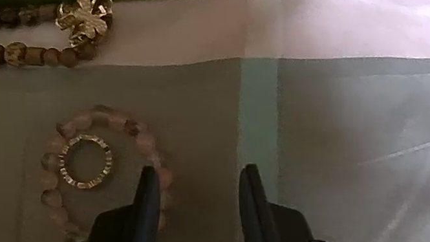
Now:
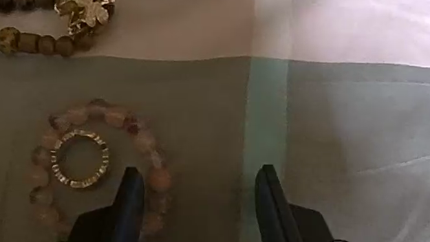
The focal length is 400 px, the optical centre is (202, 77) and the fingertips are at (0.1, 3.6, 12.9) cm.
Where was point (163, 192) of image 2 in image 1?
[163, 190]
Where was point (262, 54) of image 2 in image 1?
[254, 55]
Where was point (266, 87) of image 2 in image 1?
[258, 86]
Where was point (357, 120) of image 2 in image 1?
[348, 114]
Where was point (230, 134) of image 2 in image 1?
[226, 133]
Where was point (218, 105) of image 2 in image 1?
[214, 106]
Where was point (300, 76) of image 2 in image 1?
[291, 73]
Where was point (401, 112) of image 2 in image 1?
[392, 104]
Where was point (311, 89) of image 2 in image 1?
[302, 86]
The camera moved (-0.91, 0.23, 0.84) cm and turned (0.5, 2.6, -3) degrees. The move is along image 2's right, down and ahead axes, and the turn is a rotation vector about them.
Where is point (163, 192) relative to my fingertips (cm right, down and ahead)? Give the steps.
In image 1: (163, 190)
Lens distortion: small
With the camera's turn undone = (163, 190) rotated by (-0.5, -2.6, 3) degrees = (138, 192)
Parallax in x = 138 - 163 = -25 px
Pixels from centre = 138 - 202 = -64 px
Depth = (focal length * move right - pixels from centre * move ahead) / parallax = (400 * (-0.91) - (-64) * 0.84) / (-25) = (-364 - (-53.76)) / (-25) = -310.24 / (-25) = 12.4 cm
Right of the camera = (x - centre x) * depth / focal length = (163 - 202) * 12.4 / 400 = -1.2 cm
Down from the camera = (y - centre y) * depth / focal length = (192 - 77) * 12.4 / 400 = 3.6 cm
From the fingertips = (right, down, depth) - fingertips = (-1.2, 3.6, 12.4) - (0.1, 3.6, 12.9) = (-1.3, 0.0, -0.5) cm
Between the fingers? yes
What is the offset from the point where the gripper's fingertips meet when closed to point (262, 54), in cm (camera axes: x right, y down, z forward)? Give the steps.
In image 1: (254, 55)
Lens distortion: small
With the camera's turn undone = (254, 55) rotated by (-0.5, -2.6, 3) degrees = (237, 61)
Parallax in x = 237 - 262 = -25 px
Pixels from centre = 237 - 202 = 35 px
Depth = (focal length * move right - pixels from centre * move ahead) / parallax = (400 * (-0.91) - 35 * 0.84) / (-25) = (-364 - 29.4) / (-25) = -393.4 / (-25) = 15.7 cm
Right of the camera = (x - centre x) * depth / focal length = (262 - 202) * 15.7 / 400 = 2.4 cm
Down from the camera = (y - centre y) * depth / focal length = (54 - 77) * 15.7 / 400 = -0.9 cm
From the fingertips = (right, down, depth) - fingertips = (2.4, -0.9, 15.7) - (0.1, 3.6, 12.9) = (2.3, -4.5, 2.8) cm
Between the fingers? no
